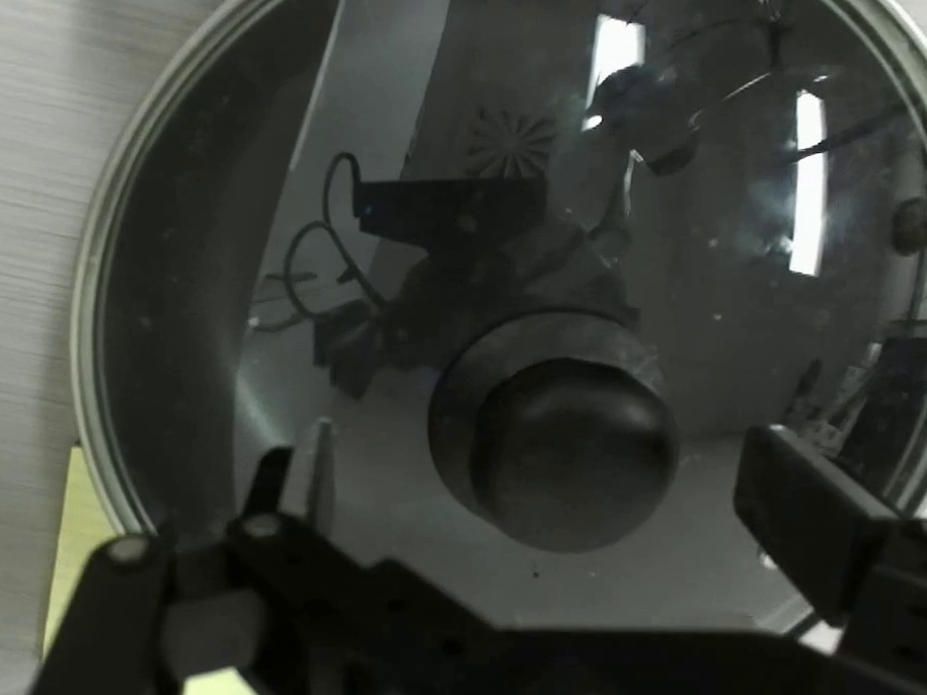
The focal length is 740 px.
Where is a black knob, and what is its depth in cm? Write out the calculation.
Location: (574, 429)
Edges: (474, 439), (672, 474)
Apparent size = √((672 − 474)² + (474 − 439)²) = 201 px
True size ≈ 4.5 cm
Depth = focal length × true size ÷ apparent size = 740 × 4.5 ÷ 201 = 16.6 cm
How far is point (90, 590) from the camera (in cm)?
9.9
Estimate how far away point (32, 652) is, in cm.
37.9
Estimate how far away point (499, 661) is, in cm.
8.2
